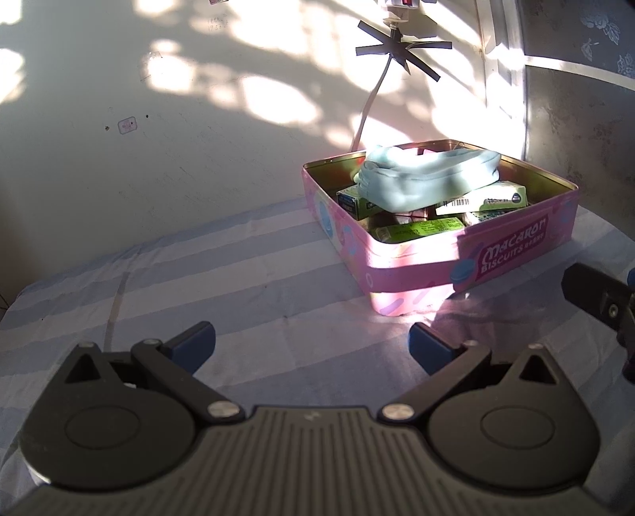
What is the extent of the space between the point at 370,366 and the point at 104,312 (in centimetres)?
33.7

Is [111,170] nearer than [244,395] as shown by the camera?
No

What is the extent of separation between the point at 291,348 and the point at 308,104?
413 mm

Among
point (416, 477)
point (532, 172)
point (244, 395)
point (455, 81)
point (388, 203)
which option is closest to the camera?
point (416, 477)

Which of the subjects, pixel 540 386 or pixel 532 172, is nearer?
pixel 540 386

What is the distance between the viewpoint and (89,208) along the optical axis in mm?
440

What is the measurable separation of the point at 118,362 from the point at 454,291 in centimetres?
26.0

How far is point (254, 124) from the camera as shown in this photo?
466 millimetres

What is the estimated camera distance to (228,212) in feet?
1.742

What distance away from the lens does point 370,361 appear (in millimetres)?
216

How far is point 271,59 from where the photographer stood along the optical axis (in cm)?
41.5

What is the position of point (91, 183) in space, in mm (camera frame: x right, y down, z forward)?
(-397, -133, 420)

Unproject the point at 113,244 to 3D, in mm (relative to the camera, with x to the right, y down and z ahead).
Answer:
(-384, -23, 488)

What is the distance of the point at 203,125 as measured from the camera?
0.441 meters

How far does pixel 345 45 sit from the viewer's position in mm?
428

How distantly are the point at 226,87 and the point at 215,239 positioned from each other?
9.93 inches

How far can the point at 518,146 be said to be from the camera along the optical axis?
0.546m

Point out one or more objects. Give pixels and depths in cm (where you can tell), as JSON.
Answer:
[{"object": "striped cloth", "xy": [198, 270], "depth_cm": 37.3}, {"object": "light blue pouch", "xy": [429, 174]}]
